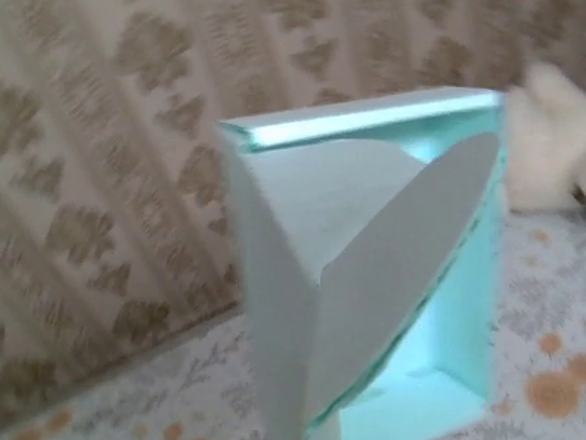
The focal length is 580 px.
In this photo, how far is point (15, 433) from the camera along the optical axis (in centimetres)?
62.0

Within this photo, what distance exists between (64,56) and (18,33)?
3.7 centimetres

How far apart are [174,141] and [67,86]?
10.6 centimetres

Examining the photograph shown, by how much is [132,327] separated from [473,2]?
517 millimetres

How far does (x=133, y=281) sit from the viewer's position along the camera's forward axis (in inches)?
24.99

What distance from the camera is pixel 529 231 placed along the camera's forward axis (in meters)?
0.636

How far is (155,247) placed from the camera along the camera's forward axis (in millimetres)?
623

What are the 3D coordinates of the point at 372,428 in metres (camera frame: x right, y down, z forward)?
(0.037, 0.097, 0.260)

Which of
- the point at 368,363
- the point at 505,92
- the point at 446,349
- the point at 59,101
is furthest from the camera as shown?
the point at 505,92

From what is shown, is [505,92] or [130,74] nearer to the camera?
[130,74]

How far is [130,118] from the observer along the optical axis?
54.7 centimetres

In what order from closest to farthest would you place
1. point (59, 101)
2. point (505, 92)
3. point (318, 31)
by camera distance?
point (59, 101) < point (318, 31) < point (505, 92)

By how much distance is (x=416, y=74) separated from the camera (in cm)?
63.3

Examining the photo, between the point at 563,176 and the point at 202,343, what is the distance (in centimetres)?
42.7

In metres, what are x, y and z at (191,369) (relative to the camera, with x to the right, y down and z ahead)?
(-0.110, 0.163, 0.620)

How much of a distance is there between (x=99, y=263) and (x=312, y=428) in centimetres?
57.6

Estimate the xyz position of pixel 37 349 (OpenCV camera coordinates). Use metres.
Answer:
(-0.279, 0.142, 0.634)

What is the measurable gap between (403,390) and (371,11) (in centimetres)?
42.0

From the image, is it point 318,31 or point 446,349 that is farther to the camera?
point 318,31

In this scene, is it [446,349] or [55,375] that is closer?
[446,349]

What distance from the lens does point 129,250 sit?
2.013 feet

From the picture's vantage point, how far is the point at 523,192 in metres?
0.610

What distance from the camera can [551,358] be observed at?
1.667ft
